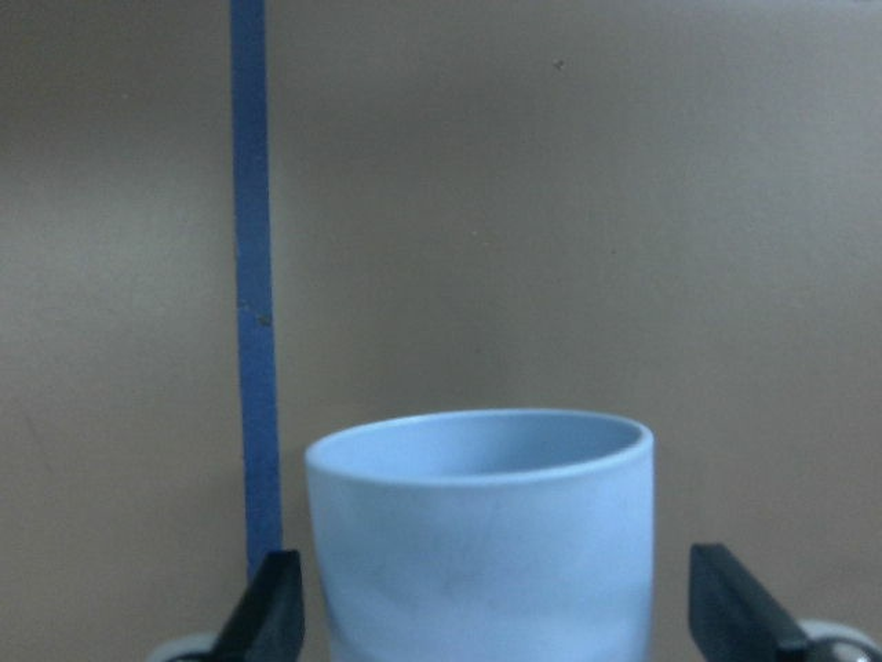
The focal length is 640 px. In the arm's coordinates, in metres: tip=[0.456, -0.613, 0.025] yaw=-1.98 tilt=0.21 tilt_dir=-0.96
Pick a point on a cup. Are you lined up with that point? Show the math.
Cup: at (485, 537)
Where the gripper would land: (491, 563)
Offset right in the image ~ -0.006 m
Offset up in the image ~ 0.013 m
Image right, in the arm's axes = (cos(yaw), sin(yaw)) = (cos(-1.98), sin(-1.98)) = (-0.398, -0.917)
Image up, in the arm's axes = (-sin(yaw), cos(yaw)) = (0.917, -0.398)
Move = offset right * image right + offset up * image up = -0.006 * (-0.398, -0.917) + 0.013 * (0.917, -0.398) = (0.014, 0.000) m
New position = tip + move = (0.456, -0.613) + (0.014, 0.000) = (0.470, -0.613) m
Length of the move = sqrt(0.014**2 + 0.000**2) = 0.014 m
Lined up (within 0.02 m)? 0.014 < 0.02, so yes
